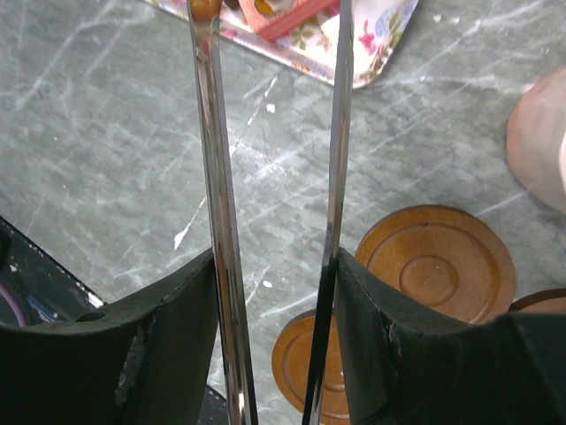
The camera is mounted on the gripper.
- Give me the depth of the point at x=145, y=132. Answer in a sentence.
- From where the picture was taken, the point at x=145, y=132 is about 28.9 cm away.
- What's the distance to the point at x=497, y=175 from the camera position? Answer in a sentence.
- The distance between the lens and the point at x=497, y=175 is 22.8 cm.
- How far is the point at x=497, y=175 to the point at x=409, y=189? Answer in a sentence.
- Between the point at x=497, y=175 and the point at x=409, y=189, the distance is 5.6 cm.
